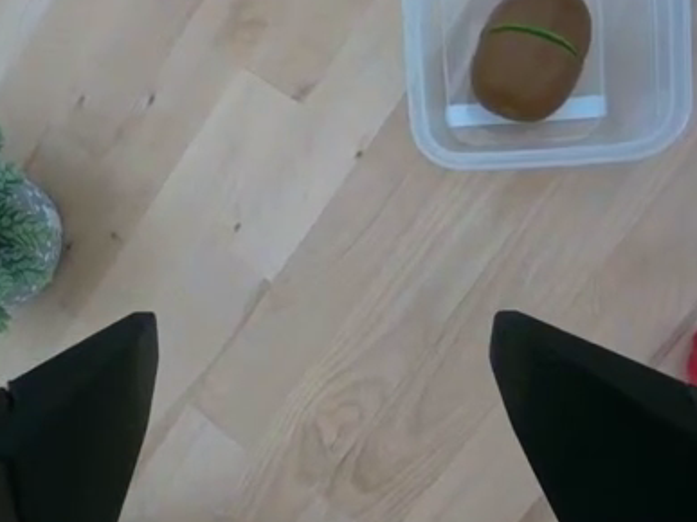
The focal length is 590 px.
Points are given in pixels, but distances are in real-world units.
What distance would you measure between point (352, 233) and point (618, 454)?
0.270 meters

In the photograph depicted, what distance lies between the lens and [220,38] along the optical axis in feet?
1.155

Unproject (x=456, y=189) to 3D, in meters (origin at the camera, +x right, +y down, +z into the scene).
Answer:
(0.059, -0.040, 0.336)

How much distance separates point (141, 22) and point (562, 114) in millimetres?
261

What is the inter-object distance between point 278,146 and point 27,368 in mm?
224

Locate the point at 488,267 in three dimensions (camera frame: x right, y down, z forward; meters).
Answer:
(0.076, 0.003, 0.334)

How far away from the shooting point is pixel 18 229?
0.285 meters

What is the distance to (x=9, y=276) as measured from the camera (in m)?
0.285

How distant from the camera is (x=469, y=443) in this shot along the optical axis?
13.21 inches

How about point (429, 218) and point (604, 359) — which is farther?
point (429, 218)

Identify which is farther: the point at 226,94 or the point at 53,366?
the point at 226,94

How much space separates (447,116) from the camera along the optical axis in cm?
33.6

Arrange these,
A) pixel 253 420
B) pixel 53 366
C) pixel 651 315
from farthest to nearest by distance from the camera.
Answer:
pixel 253 420, pixel 651 315, pixel 53 366

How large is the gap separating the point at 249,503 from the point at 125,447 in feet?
0.952

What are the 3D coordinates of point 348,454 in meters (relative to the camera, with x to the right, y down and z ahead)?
(-0.001, 0.112, 0.344)

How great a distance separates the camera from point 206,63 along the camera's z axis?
35.3cm

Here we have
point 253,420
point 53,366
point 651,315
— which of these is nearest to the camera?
point 53,366

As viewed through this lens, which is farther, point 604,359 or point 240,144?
point 240,144

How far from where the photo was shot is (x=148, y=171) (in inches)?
14.10

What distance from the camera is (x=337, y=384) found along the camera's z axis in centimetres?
34.4

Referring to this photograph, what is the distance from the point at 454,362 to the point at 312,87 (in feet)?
0.588

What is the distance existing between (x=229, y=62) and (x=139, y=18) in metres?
0.070

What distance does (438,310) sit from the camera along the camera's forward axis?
1.107ft
